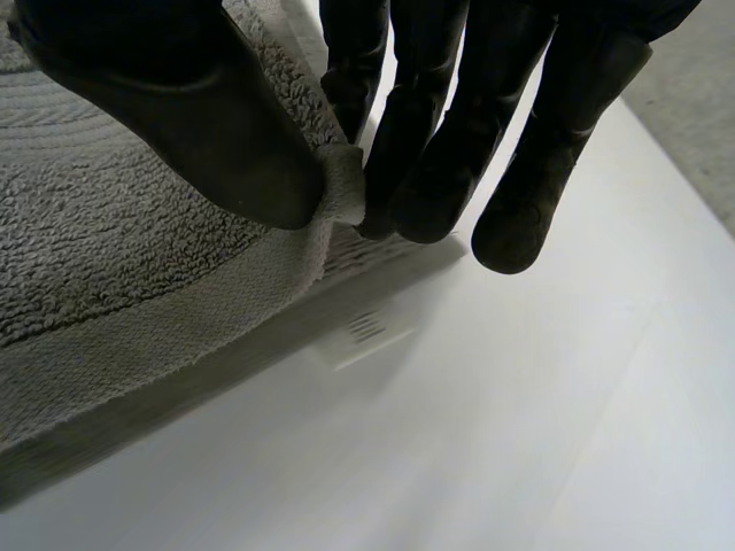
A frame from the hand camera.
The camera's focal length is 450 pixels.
Taking depth into account, what's the distance between the point at (371, 404) and the point at (655, 153)?
[A] 22 cm
[B] 46 cm
B
Please tell me the depth of the point at (620, 168) as seen from the camera.
[A] 25 cm
[B] 42 cm
[C] 15 cm
[D] 69 cm
B
Order the point at (655, 153) and the point at (449, 248) by distance to the camera: which is closest?
[A] the point at (449, 248)
[B] the point at (655, 153)
A
Compute the depth of the point at (533, 340) in camera coordinates.
[A] 47 cm
[B] 7 cm
[C] 25 cm
[D] 13 cm
C
closest to cam between the point at (542, 372) and the point at (84, 398)?
[A] the point at (542, 372)
[B] the point at (84, 398)
B
